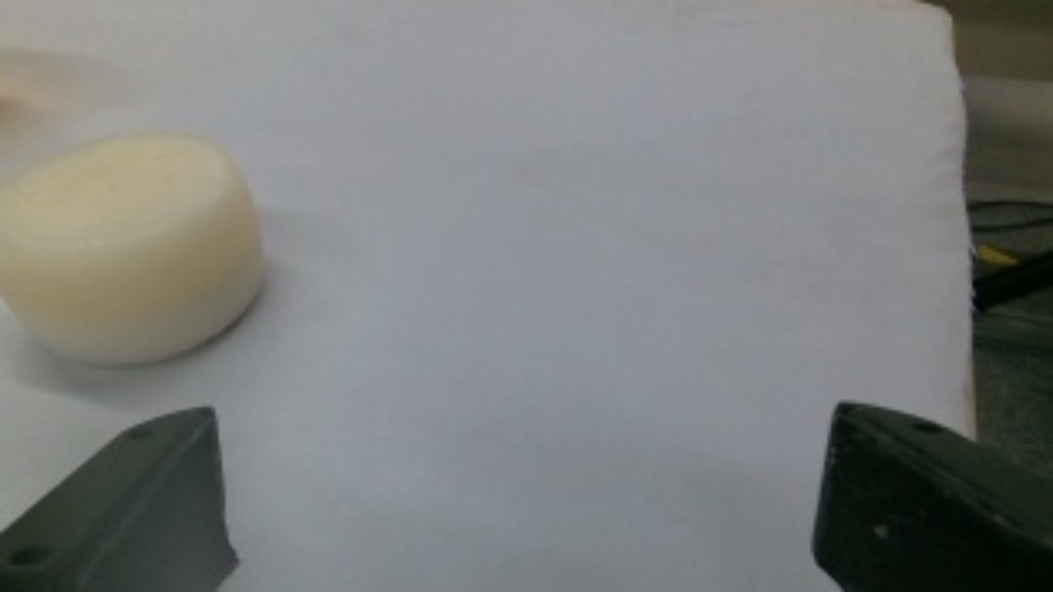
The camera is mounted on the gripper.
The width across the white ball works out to 6.2 cm.
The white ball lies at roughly 16.5 cm from the camera.
